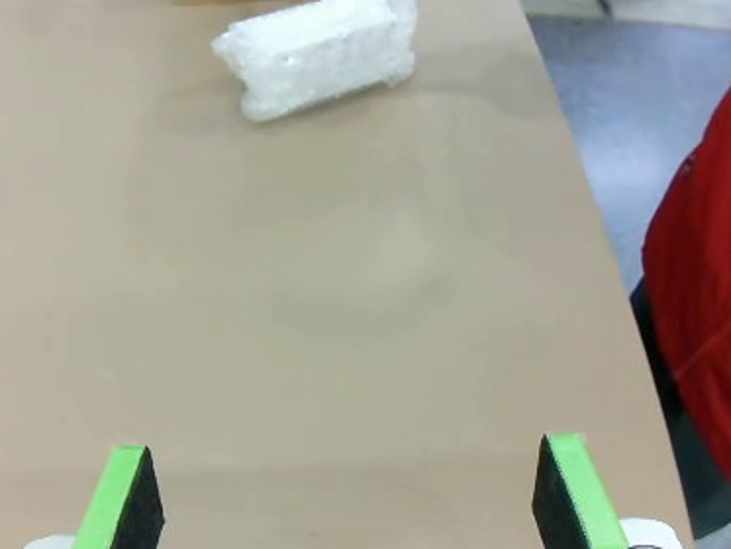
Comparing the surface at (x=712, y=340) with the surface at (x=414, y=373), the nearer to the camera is the surface at (x=414, y=373).
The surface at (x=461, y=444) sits 47.5 cm from the camera.
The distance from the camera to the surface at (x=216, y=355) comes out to 49.5 cm.
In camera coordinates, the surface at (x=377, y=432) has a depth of 47.6 cm.
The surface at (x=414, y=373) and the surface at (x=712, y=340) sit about 28.2 cm from each other.
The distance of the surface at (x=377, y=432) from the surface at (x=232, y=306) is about 14.1 cm.
